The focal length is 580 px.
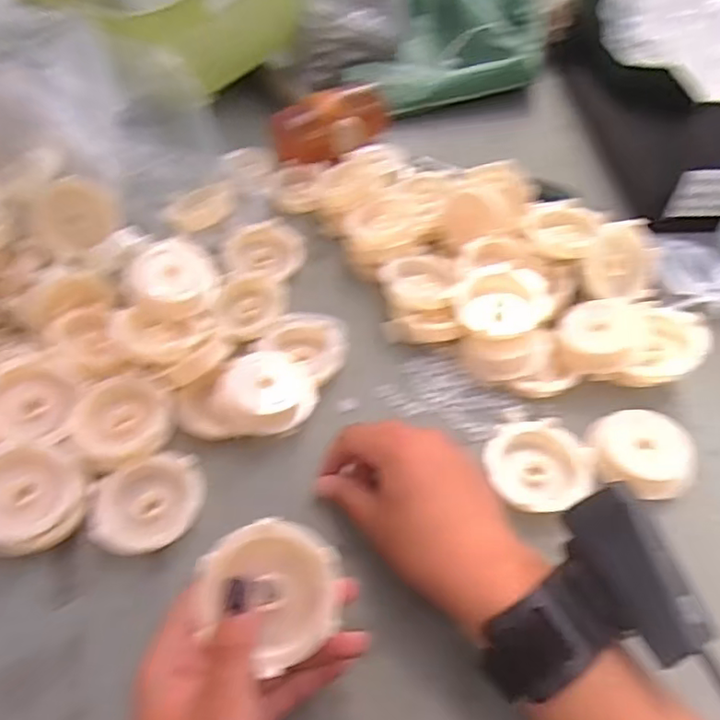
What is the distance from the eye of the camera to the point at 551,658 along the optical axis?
23.9 centimetres

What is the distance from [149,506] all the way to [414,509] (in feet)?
0.527

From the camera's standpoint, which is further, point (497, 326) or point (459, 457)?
point (497, 326)

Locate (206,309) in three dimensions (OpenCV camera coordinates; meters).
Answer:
(-0.110, -0.036, 0.416)

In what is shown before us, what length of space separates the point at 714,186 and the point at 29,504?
0.541 m

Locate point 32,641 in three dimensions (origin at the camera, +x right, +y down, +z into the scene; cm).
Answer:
(-17.1, 14.7, 30.5)

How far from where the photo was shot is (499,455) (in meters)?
0.357

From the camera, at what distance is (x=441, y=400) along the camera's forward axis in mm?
393

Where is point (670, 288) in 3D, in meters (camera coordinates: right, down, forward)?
(0.236, -0.054, 0.443)

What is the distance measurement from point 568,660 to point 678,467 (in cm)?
15.5

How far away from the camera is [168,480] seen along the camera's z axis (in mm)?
346

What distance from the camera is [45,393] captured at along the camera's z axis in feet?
1.200

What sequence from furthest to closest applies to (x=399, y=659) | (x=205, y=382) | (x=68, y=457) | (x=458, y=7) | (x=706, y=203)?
(x=458, y=7)
(x=706, y=203)
(x=205, y=382)
(x=68, y=457)
(x=399, y=659)

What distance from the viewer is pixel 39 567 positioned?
0.328 meters

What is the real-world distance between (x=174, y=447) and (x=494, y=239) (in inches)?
10.63

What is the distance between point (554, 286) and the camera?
1.363 feet

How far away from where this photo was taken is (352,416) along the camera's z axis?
1.279 ft

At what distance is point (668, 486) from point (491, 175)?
256mm

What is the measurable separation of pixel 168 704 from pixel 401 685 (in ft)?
0.379

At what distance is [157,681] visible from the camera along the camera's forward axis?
22.9cm

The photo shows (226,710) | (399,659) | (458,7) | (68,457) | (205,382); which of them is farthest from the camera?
(458,7)

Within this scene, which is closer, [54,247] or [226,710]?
[226,710]

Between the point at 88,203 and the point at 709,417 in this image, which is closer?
the point at 709,417
